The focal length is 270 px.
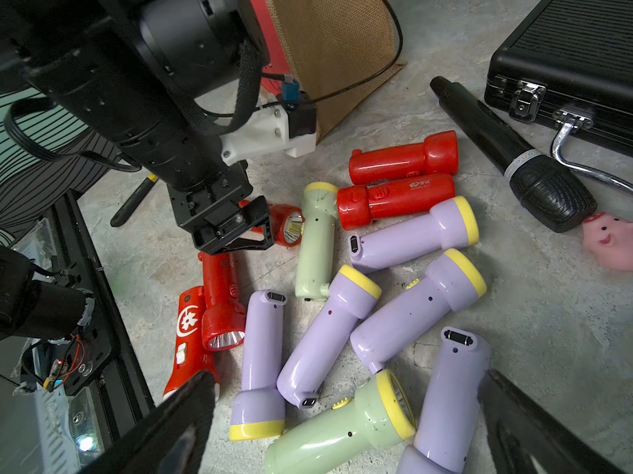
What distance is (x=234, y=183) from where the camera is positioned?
8.95 inches

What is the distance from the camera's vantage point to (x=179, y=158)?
0.209m

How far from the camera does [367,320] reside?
9.36 inches

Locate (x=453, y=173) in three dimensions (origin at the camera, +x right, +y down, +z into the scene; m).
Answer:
(0.151, -0.064, 0.279)

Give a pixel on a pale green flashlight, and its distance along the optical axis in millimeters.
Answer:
(343, 434), 206 millimeters

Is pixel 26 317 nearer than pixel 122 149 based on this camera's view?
No

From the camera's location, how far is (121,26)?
147mm

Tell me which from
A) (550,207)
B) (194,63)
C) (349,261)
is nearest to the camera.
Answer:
(194,63)

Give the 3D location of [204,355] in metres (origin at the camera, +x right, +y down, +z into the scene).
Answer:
(-0.114, 0.115, 0.290)

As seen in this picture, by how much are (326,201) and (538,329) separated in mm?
225

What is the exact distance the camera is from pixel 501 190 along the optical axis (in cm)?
26.7

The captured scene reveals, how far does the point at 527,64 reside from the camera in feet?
0.816

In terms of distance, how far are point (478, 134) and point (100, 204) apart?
2.043 feet

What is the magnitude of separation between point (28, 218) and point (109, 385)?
430mm

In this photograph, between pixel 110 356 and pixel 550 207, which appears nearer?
pixel 550 207

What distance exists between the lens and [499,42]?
1.163 feet

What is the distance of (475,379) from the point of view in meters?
0.193

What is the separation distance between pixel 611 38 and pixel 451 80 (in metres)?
0.160
